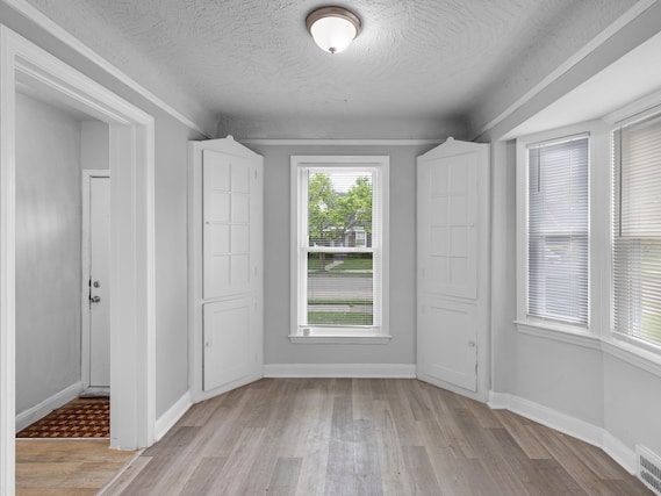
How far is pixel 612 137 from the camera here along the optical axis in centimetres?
253

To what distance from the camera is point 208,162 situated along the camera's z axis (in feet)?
11.1

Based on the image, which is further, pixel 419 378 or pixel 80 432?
pixel 419 378

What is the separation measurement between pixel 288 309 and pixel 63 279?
198 centimetres

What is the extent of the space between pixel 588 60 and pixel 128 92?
8.51 feet

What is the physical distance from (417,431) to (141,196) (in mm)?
2501

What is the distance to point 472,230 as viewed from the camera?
133 inches

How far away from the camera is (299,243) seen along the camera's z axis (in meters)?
3.99

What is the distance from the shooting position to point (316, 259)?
4.05m

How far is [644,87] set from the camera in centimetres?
206

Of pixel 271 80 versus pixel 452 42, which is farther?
pixel 271 80

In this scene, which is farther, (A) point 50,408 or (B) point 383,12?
(A) point 50,408

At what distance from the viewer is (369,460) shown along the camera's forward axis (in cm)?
248

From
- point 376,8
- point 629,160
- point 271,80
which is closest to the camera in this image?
point 376,8

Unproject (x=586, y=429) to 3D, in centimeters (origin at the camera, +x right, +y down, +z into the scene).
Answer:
(175, 124, 267)

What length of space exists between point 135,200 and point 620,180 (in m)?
3.12

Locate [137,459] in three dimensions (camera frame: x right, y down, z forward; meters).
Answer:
(-1.21, 1.33, 2.55)

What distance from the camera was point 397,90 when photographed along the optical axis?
10.1 feet

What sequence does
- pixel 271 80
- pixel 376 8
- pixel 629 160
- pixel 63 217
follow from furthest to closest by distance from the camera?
pixel 63 217
pixel 271 80
pixel 629 160
pixel 376 8

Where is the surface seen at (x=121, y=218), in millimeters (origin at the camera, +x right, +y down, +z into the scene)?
(-1356, -189, 2633)

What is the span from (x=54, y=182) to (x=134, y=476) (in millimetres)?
2446

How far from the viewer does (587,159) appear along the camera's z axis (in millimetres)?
2690

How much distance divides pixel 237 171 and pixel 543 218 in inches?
102
